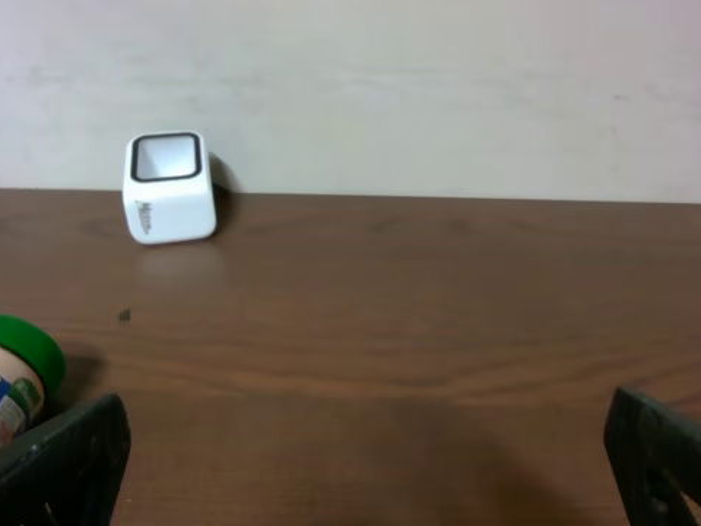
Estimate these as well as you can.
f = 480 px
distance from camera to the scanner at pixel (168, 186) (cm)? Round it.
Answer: 48 cm
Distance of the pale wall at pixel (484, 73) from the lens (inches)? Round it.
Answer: 21 in
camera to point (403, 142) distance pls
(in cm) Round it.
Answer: 57 cm
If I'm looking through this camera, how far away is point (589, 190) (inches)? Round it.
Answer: 23 in
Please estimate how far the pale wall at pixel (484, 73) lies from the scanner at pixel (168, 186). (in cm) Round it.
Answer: 36 cm
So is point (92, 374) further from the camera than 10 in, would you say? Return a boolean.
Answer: true
